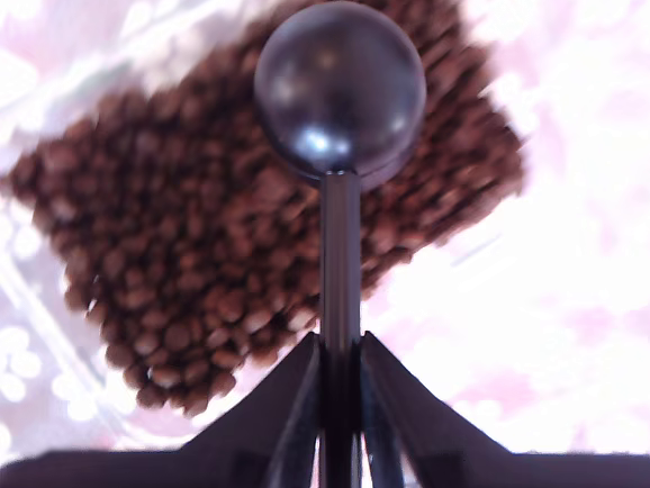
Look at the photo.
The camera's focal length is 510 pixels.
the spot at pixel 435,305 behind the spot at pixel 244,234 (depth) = 2.3 in
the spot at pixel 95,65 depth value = 7.9 in
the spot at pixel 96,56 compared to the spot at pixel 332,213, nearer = the spot at pixel 332,213
